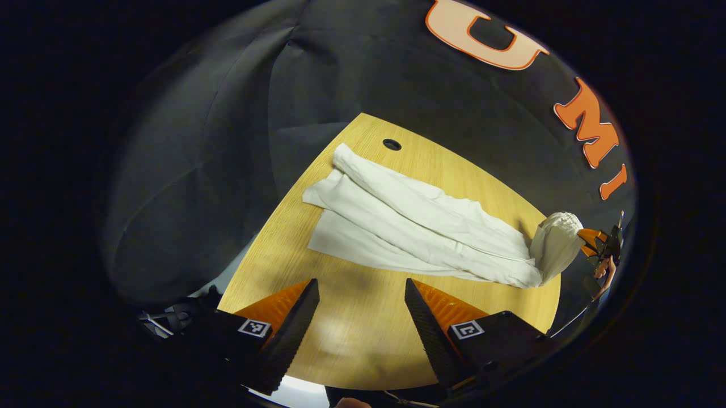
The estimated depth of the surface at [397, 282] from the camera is 28.5 centimeters.
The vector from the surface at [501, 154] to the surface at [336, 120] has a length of 59.8 centimeters.
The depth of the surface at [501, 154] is 47.2 centimeters.
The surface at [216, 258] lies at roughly 72.0 centimeters from the camera.
